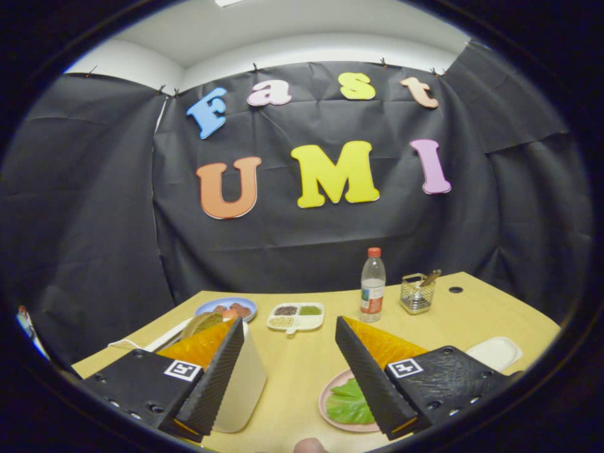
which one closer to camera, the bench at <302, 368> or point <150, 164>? The bench at <302, 368>
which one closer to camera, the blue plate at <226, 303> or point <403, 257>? The blue plate at <226, 303>
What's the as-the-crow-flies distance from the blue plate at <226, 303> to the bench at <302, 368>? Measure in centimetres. 41.6 cm
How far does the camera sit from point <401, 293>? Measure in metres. 0.536 m
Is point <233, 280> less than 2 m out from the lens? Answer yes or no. Yes
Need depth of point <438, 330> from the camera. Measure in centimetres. 34.5 cm
